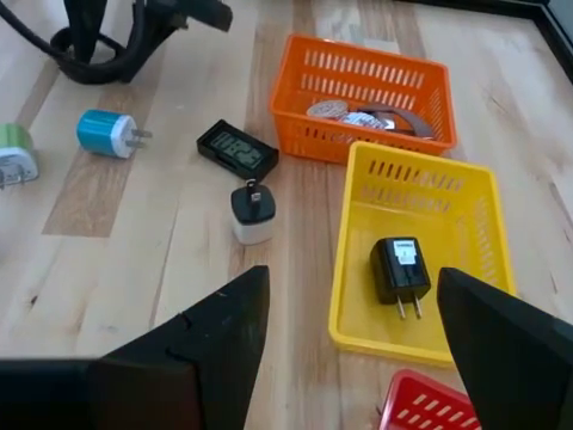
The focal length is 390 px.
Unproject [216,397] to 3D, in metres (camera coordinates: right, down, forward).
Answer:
(-0.012, 0.032, 0.069)

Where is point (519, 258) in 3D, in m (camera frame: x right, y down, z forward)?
(0.196, 0.037, 0.310)

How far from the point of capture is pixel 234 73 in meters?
0.41

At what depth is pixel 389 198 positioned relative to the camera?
323mm

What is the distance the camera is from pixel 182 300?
0.884ft

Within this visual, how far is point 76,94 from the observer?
1.220 feet

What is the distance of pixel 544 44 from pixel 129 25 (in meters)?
0.54

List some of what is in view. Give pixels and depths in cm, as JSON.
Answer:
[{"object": "black plug adapter", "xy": [400, 269], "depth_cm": 25.7}]

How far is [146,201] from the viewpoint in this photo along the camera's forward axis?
0.31 m

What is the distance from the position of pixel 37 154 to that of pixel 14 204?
0.05 m

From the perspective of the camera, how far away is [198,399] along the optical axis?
2.42 inches

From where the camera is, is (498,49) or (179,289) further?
(498,49)

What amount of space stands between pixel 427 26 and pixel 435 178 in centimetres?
31.4

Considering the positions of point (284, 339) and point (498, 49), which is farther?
point (498, 49)

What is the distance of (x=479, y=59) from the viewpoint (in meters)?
0.47

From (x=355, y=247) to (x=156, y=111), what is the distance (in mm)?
222

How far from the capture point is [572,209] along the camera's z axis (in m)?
0.34

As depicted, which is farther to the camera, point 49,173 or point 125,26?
point 125,26
